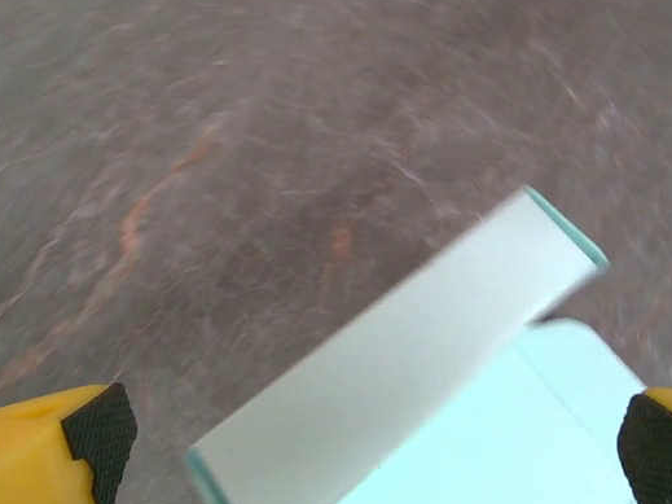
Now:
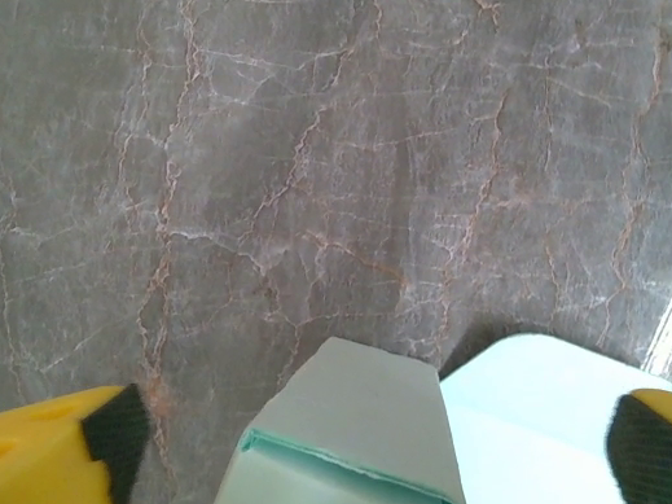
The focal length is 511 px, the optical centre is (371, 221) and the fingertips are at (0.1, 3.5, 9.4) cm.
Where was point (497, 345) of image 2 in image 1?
[555, 321]
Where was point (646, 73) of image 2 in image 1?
out of view
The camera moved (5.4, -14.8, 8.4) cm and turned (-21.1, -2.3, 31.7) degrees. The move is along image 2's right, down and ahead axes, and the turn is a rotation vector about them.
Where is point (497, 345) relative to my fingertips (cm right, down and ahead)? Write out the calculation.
In image 1: (555, 321)
Lens distortion: small
With the camera's turn undone = (555, 321) rotated by (21.1, 2.3, -31.7) degrees = (558, 16)
Disparity in y = 16 - 345 = -329 px
Pixels from centre = 16 - 221 = -205 px
Depth = (focal length · move down - pixels from centre · move ahead) / disparity = (511 · (-14.8) - (-205) · 8.4) / (-329) = (-7562.8 - (-1722)) / (-329) = -5840.8 / (-329) = 17.8 cm
Right of the camera = (x - centre x) · depth / focal length = (497 - 371) · 17.8 / 511 = 4.4 cm
Down from the camera = (y - centre y) · depth / focal length = (345 - 221) · 17.8 / 511 = 4.3 cm
Offset = (right, down, depth) - fingertips = (4.4, 4.3, 17.8) - (0.1, 3.5, 9.4) = (4.3, 0.8, 8.4) cm
Would closing now pinch that exact spot? no
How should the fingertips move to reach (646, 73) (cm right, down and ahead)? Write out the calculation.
In image 1: out of view, so can't triangulate
Estimated depth ≈ 19.1 cm
Right of the camera = (x - centre x) · depth / focal length = (646 - 371) · 19.1 / 511 = 10.3 cm
Down from the camera = (y - centre y) · depth / focal length = (73 - 221) · 19.1 / 511 = -5.5 cm
Offset = (right, down, depth) - fingertips = (10.3, -5.5, 19.1) - (0.1, 3.5, 9.4) = (10.2, -9.0, 9.7) cm
Would closing now pinch that exact spot? no
